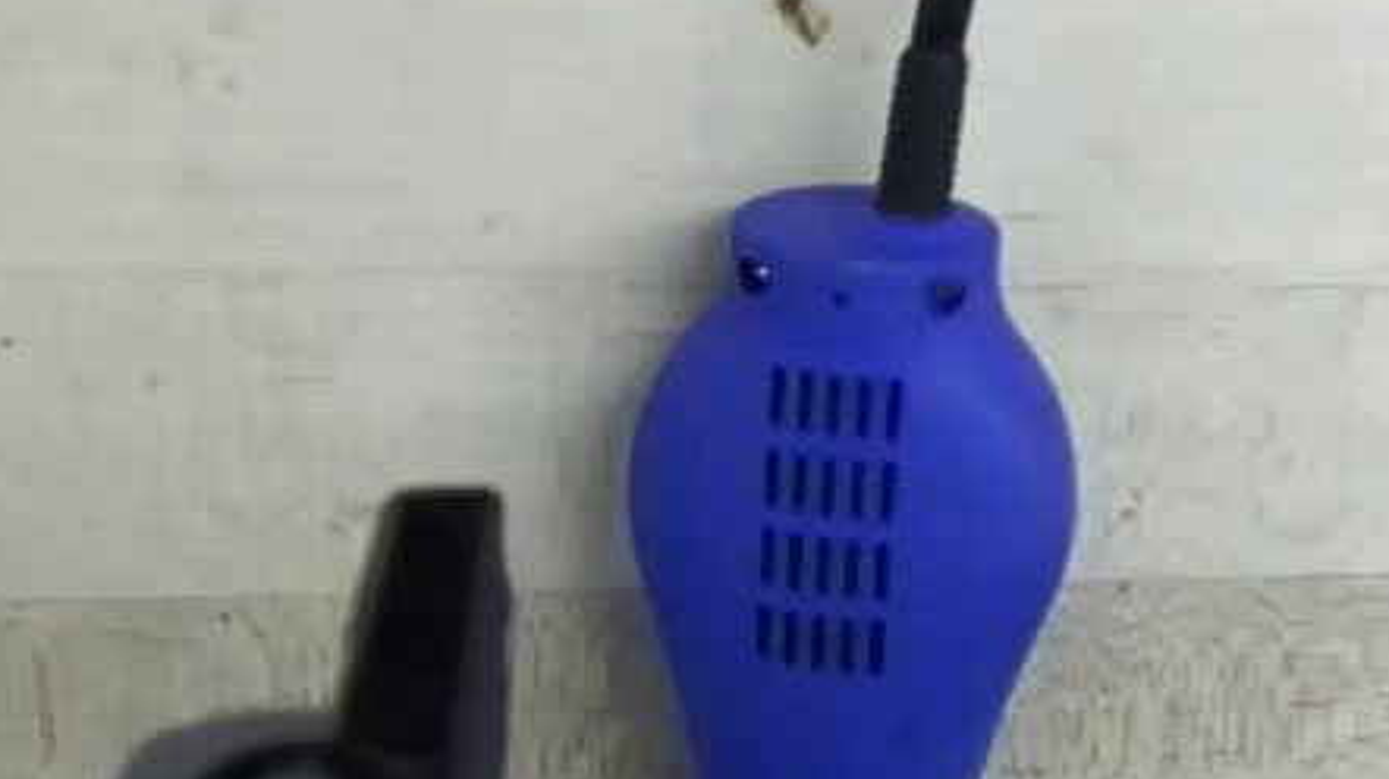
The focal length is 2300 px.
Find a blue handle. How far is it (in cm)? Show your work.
Pixel: (846, 450)
Opposite edges: (637, 544), (1028, 653)
Span in the image = √((1028 − 637)² + (653 − 544)²) = 406 px
True span ≈ 5.0 cm
Depth = focal length × true span ÷ span in the image = 2300 × 5.0 ÷ 406 = 28.3 cm
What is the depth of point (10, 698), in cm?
31.2
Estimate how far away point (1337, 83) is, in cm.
30.3
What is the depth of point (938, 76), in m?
0.269
